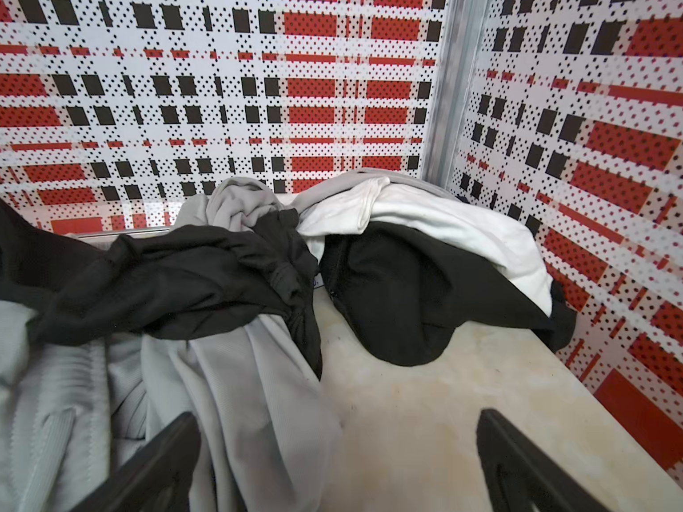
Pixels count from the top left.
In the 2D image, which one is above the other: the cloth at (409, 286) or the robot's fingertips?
the cloth at (409, 286)
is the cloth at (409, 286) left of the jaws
no
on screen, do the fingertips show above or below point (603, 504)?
above
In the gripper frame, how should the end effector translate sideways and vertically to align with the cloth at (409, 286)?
right by 6.4 centimeters and down by 5.5 centimeters
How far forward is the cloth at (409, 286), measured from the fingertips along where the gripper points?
17.3 centimeters
